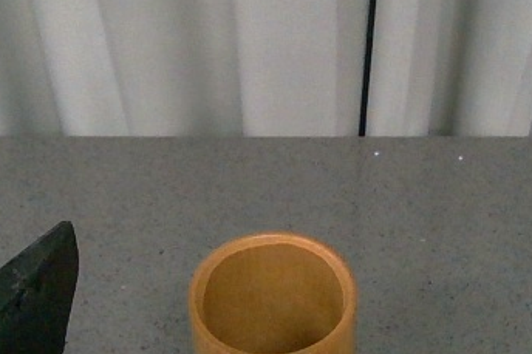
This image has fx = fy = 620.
The cup located at [272, 296] is the target. How far do I shift sideways and vertically to align? In centimeters, please. Count right and up as positive.
Answer:
(-0.6, -18.9)
Would the cup located at [272, 296] remain out ahead of the end effector after it moves 7.3 cm forward? (yes/no)
Answer:
Yes
